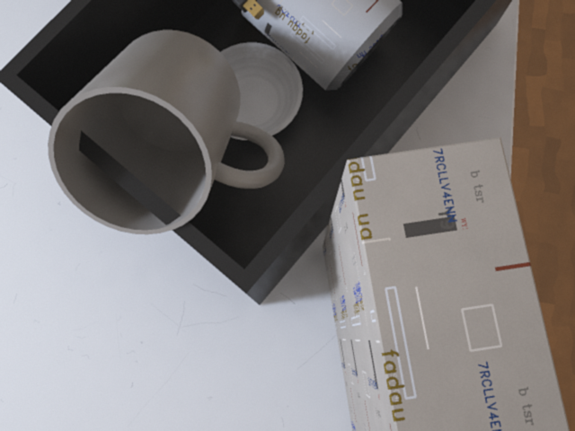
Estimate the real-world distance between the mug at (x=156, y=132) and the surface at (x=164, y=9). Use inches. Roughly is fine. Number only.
4
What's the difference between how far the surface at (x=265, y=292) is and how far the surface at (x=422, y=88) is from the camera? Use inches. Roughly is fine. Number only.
2
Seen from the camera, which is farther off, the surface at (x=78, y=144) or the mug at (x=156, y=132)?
mug at (x=156, y=132)
